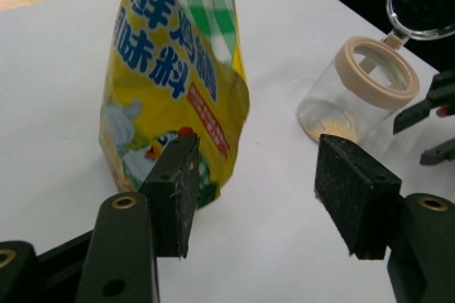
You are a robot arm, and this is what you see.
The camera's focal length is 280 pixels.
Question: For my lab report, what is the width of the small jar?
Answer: About 7.2 cm.

